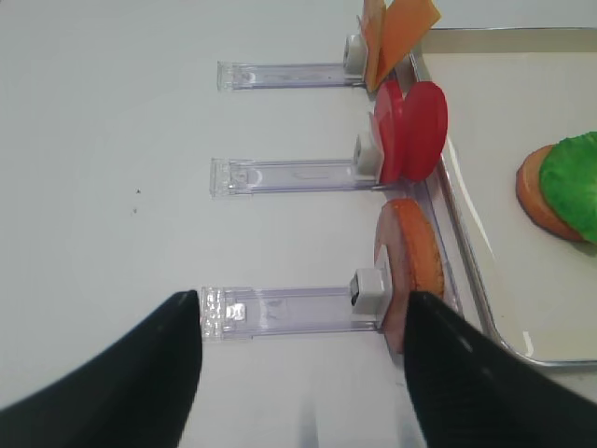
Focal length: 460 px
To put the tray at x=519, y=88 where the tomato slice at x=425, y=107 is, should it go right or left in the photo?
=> left
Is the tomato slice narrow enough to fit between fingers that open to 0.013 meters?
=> no
